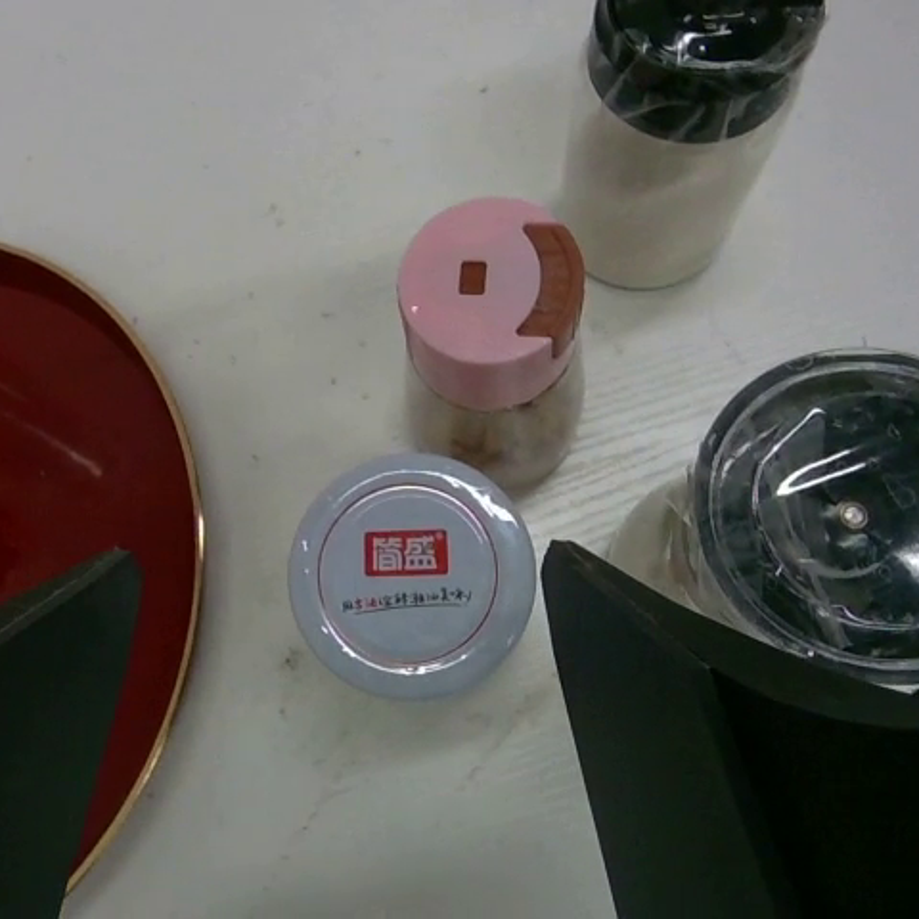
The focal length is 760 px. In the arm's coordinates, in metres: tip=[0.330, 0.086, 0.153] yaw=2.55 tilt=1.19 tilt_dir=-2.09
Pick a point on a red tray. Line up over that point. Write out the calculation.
Red tray: pixel (60, 460)
Going straight down, the gripper lands at: (374, 590)
Offset right in the image ~ -0.147 m
Offset up in the image ~ 0.072 m
Image right, in the arm's axes = (cos(yaw), sin(yaw)) = (cos(2.55), sin(2.55)) = (-0.830, 0.558)
Image up, in the arm's axes = (-sin(yaw), cos(yaw)) = (-0.558, -0.830)
Move = offset right * image right + offset up * image up = -0.147 * (-0.830, 0.558) + 0.072 * (-0.558, -0.830) = (0.082, -0.142) m
Goal = tip + move = (0.330, 0.086) + (0.082, -0.142) = (0.412, -0.056) m
Length of the move = sqrt(0.082**2 + (-0.142)**2) = 0.164 m
Already lined up (within 0.02 m)? 0.164 >= 0.02, so no
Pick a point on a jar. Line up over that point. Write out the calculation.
Jar: pixel (494, 272)
Going straight down, the gripper lands at: (374, 590)
Offset right in the image ~ 0.035 m
Offset up in the image ~ 0.075 m
Image right, in the arm's axes = (cos(yaw), sin(yaw)) = (cos(2.55), sin(2.55)) = (-0.830, 0.558)
Image up, in the arm's axes = (-sin(yaw), cos(yaw)) = (-0.558, -0.830)
Move = offset right * image right + offset up * image up = 0.035 * (-0.830, 0.558) + 0.075 * (-0.558, -0.830) = (-0.071, -0.043) m
Goal = tip + move = (0.330, 0.086) + (-0.071, -0.043) = (0.259, 0.043) m
Length of the move = sqrt((-0.071)**2 + (-0.043)**2) = 0.083 m
Already lined up (within 0.02 m)? 0.083 >= 0.02, so no
